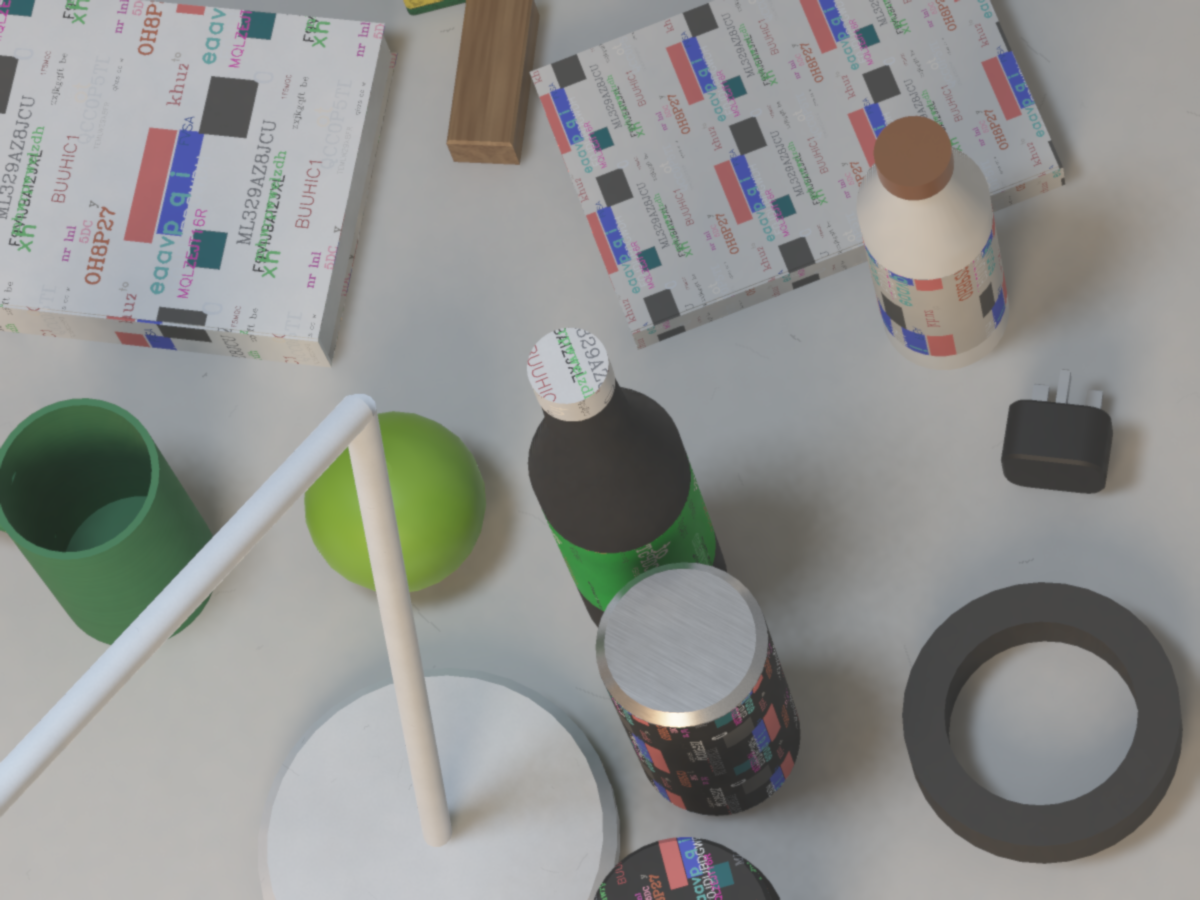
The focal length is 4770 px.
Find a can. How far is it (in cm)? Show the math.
Pixel: (699, 688)
Endpoints: (623, 724), (776, 654)
Apparent size = √((776 - 623)² + (724 - 654)²) = 168 px
Actual size ≈ 6.4 cm
Depth = focal length · actual size / apparent size = 4770 · 6.4 / 168 = 181.7 cm
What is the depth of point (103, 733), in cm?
195.7
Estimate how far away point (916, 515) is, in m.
1.940
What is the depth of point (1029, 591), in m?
1.895
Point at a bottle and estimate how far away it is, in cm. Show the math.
Pixel: (610, 473)
Endpoints: (536, 496), (679, 434)
Apparent size = √((679 - 536)² + (496 - 434)²) = 156 px
Actual size ≈ 5.9 cm
Depth = focal length · actual size / apparent size = 4770 · 5.9 / 156 = 180.4 cm
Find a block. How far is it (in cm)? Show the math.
Pixel: (493, 81)
Endpoints: (456, 75), (529, 85)
Apparent size = √((529 - 456)² + (85 - 75)²) = 74 px
Actual size ≈ 3.1 cm
Depth = focal length · actual size / apparent size = 4770 · 3.1 / 74 = 199.8 cm
